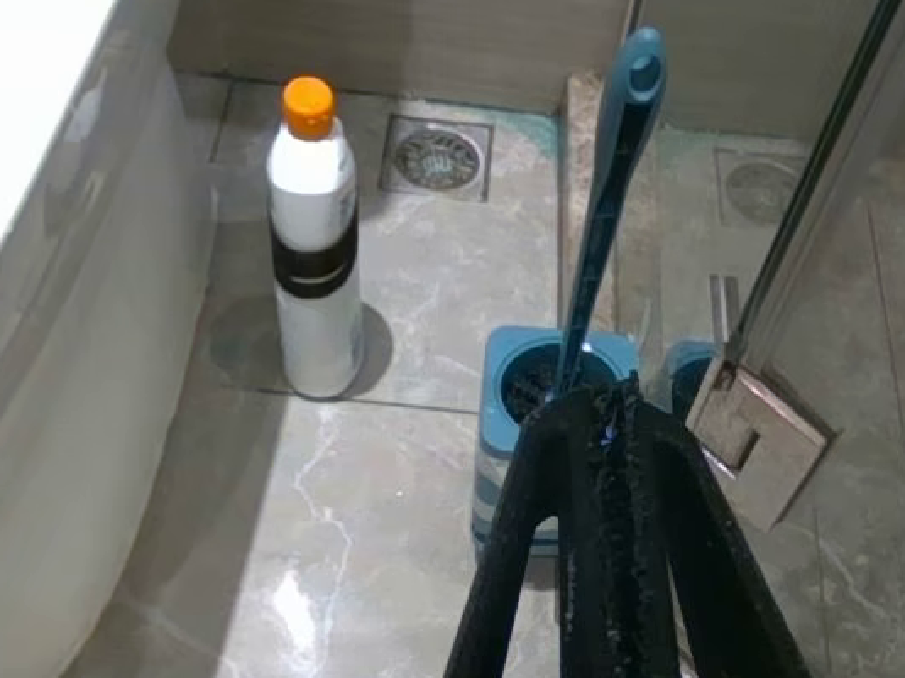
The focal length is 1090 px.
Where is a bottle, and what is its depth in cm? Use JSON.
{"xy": [312, 244], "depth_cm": 76.1}
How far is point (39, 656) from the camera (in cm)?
75.6
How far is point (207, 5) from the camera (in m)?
1.010
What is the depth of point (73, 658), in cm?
78.8
